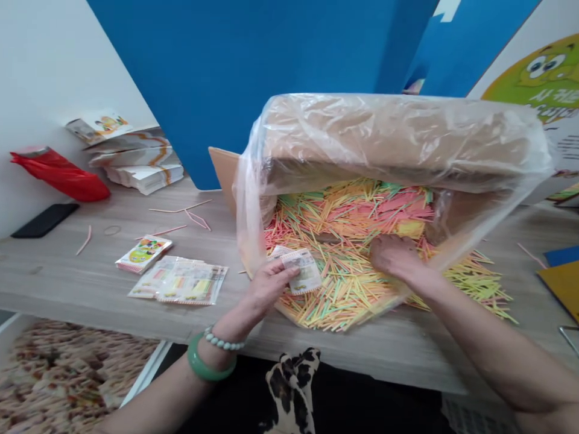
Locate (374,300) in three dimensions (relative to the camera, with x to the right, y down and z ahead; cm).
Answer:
(16.5, 21.6, 35.8)

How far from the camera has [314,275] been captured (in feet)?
1.103

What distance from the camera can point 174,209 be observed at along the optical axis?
0.577 meters

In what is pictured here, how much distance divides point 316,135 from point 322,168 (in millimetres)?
61

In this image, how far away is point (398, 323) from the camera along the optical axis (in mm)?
351

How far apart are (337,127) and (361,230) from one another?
1.040 feet

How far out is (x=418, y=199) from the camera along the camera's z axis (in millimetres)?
465

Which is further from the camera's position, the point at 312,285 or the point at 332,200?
the point at 332,200

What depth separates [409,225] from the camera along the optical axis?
0.462 meters

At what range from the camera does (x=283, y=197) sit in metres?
0.494

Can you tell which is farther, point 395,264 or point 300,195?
point 300,195

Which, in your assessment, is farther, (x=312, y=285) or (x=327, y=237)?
(x=327, y=237)

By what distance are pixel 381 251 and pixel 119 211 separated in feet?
2.424

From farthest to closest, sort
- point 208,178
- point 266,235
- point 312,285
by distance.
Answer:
point 208,178 > point 266,235 > point 312,285

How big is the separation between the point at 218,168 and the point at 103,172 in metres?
0.615

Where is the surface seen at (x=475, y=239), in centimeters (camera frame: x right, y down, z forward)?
(33.1, 5.3, 33.5)

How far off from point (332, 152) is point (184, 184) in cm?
61.2

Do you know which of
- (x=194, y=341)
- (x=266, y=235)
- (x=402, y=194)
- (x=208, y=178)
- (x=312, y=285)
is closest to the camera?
(x=194, y=341)

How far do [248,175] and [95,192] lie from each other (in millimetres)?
602

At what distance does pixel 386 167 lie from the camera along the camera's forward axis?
28.6 cm

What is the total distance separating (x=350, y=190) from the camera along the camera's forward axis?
48.4 centimetres

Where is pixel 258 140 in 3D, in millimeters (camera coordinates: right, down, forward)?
(-47, -155, 293)

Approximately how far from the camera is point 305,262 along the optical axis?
1.092ft
